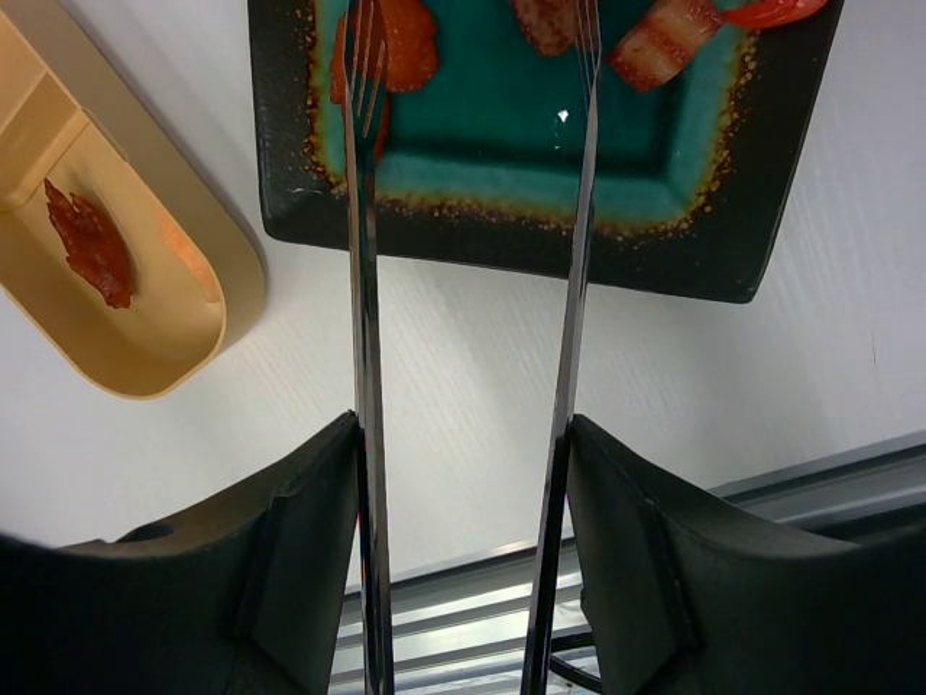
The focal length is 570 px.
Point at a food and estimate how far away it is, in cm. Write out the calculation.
Position in the image: (94, 245)
Edges: (72, 194), (119, 308)
Span in the image = √((119 − 72)² + (308 − 194)²) = 123 px
Physical span ≈ 5.7 cm
Depth = focal length × physical span / span in the image = 570 × 5.7 / 123 = 26.4 cm
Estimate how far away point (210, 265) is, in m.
0.236
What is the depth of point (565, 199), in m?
0.226
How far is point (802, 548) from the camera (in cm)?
6.2
